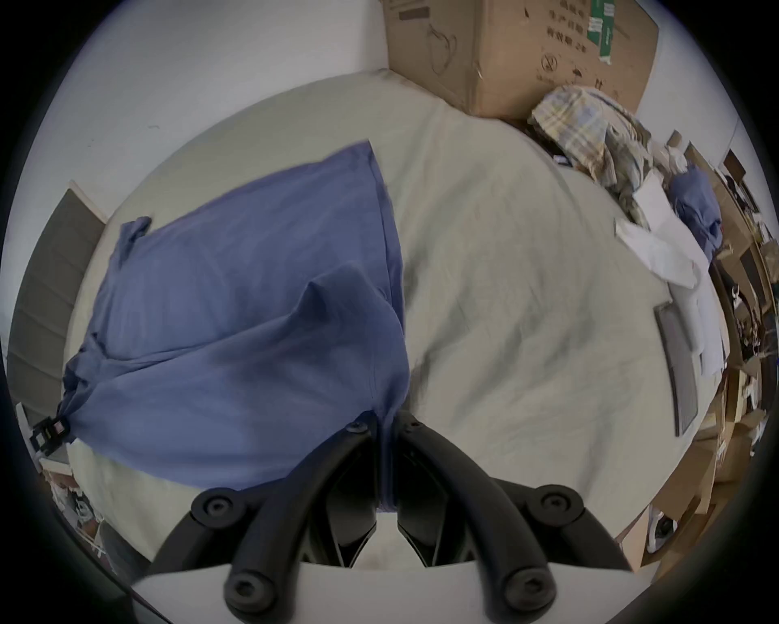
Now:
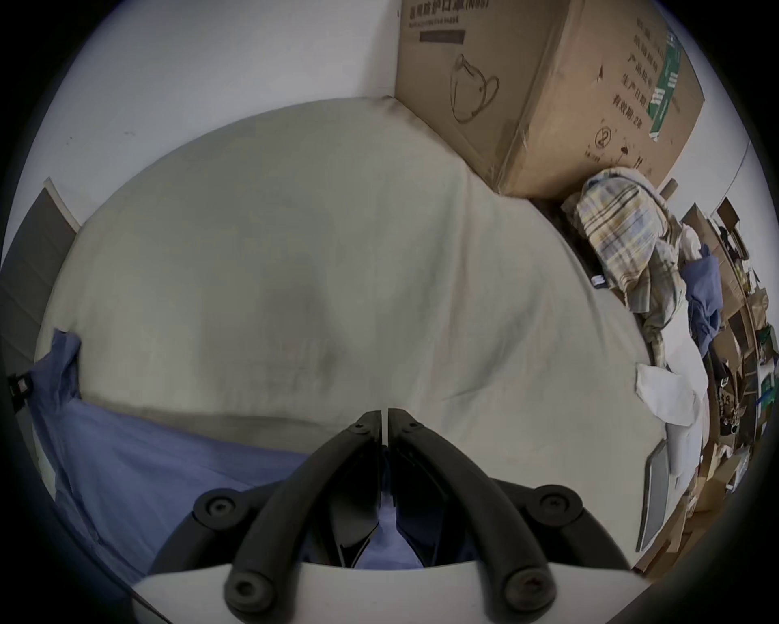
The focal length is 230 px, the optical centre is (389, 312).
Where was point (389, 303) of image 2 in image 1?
[385, 164]
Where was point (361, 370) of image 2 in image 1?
[366, 192]
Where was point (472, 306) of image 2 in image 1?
[443, 162]
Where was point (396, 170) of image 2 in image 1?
[389, 109]
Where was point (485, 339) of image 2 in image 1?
[454, 175]
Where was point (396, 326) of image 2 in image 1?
[390, 172]
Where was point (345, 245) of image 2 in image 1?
[355, 145]
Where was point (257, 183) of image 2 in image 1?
[286, 131]
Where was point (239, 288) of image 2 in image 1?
[282, 175]
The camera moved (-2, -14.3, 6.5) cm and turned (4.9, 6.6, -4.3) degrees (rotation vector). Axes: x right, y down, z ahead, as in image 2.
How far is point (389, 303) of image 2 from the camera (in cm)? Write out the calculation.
Match in image 1: (385, 164)
Lens distortion: too large to triangulate
Depth by eye ≈ 17.5 cm
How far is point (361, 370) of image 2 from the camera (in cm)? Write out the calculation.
Match in image 1: (366, 192)
Lens distortion: too large to triangulate
Depth by eye ≈ 15.1 cm
